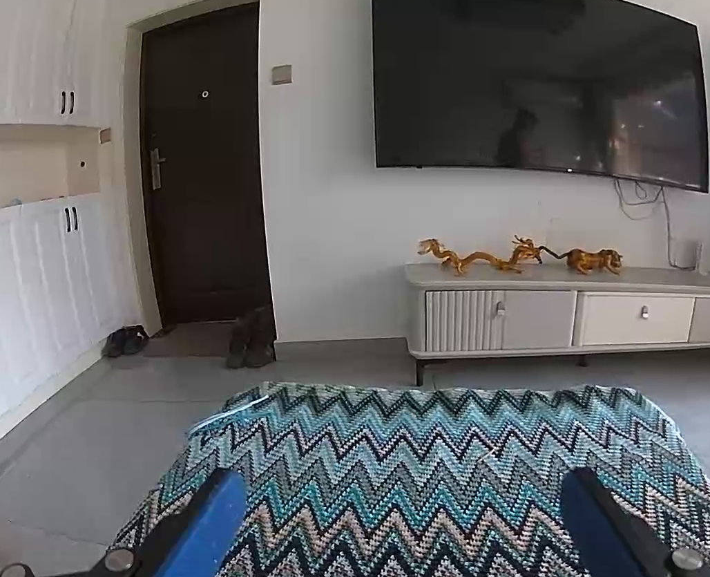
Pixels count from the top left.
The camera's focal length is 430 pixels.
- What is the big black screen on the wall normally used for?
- Watching shows and videos
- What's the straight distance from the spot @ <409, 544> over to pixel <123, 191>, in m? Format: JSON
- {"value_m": 2.57}
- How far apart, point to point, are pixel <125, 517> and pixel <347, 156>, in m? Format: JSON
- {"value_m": 1.50}
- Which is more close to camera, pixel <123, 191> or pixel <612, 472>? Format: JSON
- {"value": "pixel <612, 472>"}
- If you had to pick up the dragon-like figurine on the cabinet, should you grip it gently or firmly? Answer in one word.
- Gently
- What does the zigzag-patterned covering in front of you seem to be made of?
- Knitted or woven yarn
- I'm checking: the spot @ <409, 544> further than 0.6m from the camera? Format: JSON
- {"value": false}
